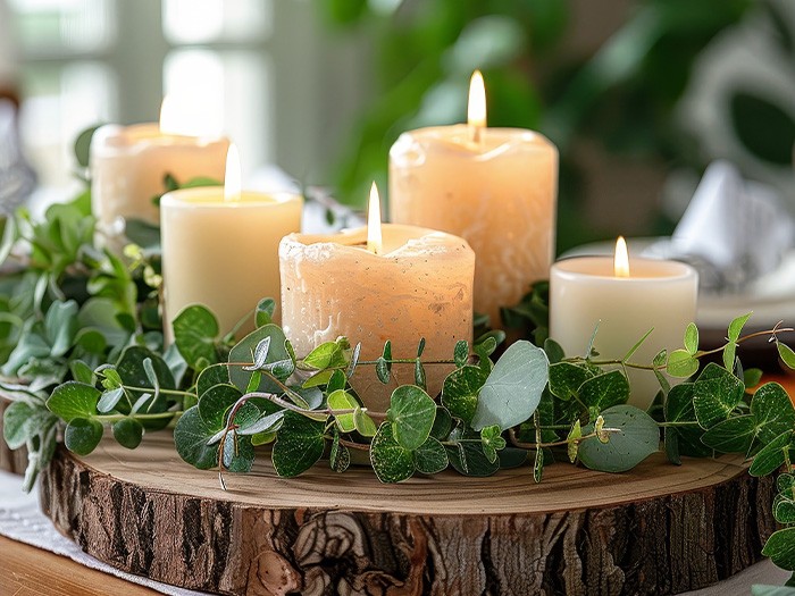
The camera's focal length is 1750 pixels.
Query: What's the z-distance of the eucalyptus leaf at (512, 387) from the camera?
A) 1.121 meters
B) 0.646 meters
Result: B)
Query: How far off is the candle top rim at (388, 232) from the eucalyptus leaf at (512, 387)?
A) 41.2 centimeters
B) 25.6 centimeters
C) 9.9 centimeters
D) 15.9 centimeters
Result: C)
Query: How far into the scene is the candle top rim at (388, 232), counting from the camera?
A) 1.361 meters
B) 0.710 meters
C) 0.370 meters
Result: B)
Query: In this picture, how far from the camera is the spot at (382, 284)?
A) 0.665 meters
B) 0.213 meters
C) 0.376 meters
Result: A)
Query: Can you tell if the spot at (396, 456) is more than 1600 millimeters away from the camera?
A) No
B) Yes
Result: A)
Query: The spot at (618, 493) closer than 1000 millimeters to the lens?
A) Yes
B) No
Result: A)
